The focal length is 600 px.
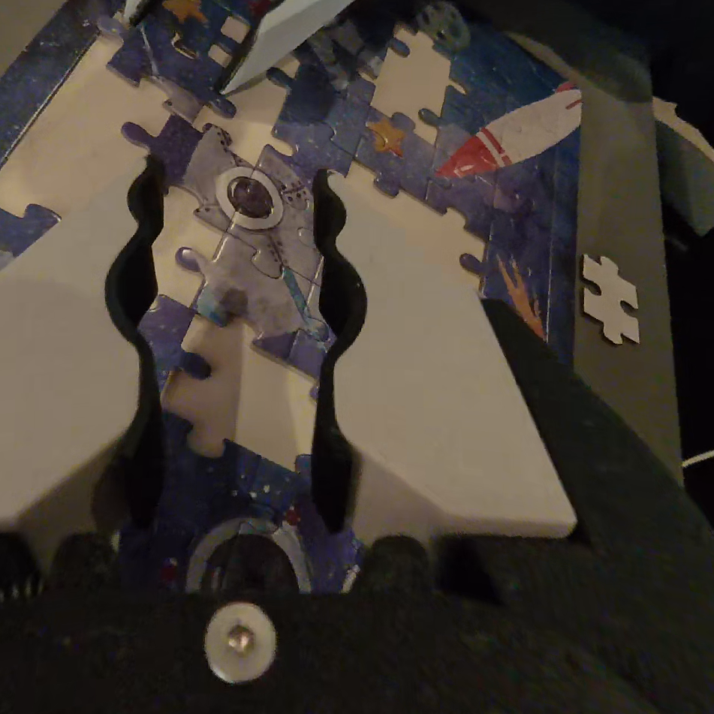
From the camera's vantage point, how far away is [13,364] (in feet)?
0.249

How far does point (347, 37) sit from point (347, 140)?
0.050 meters

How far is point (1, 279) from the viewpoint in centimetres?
8.8

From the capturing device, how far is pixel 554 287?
25.1 centimetres

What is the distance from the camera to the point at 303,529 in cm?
16.7

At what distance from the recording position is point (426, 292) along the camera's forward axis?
3.84 inches

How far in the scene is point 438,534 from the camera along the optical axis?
72 millimetres

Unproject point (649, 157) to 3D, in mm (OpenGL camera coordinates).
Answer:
(146, 106, -326)

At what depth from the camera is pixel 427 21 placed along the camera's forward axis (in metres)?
0.253

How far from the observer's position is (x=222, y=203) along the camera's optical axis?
17.3 centimetres

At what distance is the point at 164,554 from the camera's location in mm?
145

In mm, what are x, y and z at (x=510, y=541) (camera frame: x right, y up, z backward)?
(15, -18, -71)

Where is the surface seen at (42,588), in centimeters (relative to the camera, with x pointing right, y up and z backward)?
(-3.5, -2.5, -6.9)
